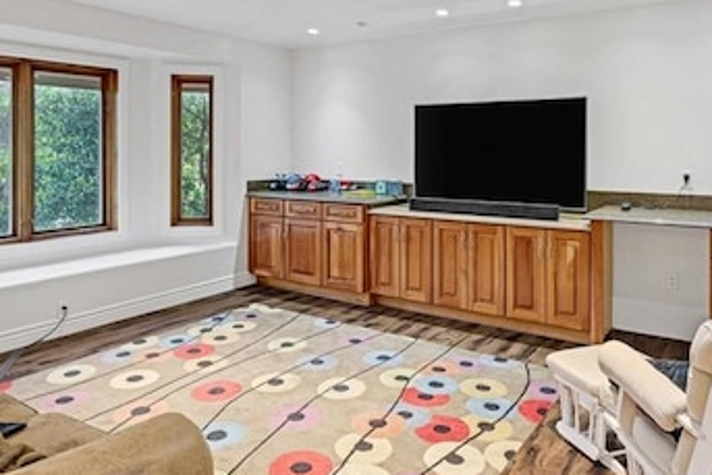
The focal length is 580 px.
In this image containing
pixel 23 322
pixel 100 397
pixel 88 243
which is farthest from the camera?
pixel 88 243

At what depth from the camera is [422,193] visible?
522cm

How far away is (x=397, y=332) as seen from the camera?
4.55 metres

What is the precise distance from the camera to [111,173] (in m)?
5.40

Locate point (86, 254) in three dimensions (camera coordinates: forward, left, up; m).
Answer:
(5.21, 2.32, -0.11)

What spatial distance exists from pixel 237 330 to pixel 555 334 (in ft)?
7.76

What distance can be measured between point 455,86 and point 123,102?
3.05 m

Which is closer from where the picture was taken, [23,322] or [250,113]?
[23,322]

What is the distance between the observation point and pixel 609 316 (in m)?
4.39

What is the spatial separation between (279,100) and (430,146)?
1.90 metres

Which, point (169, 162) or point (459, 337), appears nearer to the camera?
point (459, 337)

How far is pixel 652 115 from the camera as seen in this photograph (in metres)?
4.14

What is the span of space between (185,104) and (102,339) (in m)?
2.35

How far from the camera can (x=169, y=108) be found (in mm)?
5520

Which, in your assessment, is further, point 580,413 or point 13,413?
point 580,413

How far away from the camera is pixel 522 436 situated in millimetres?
2958

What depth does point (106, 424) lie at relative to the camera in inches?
125

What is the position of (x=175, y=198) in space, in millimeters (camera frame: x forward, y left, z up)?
(5739, 1746, 415)

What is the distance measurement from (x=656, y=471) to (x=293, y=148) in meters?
4.94

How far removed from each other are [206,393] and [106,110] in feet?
10.1

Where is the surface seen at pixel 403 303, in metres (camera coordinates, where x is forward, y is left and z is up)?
(5.11, -0.42, -0.54)

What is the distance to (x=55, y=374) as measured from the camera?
12.6 feet

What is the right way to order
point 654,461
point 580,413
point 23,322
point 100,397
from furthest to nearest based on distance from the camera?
point 23,322 > point 100,397 > point 580,413 > point 654,461
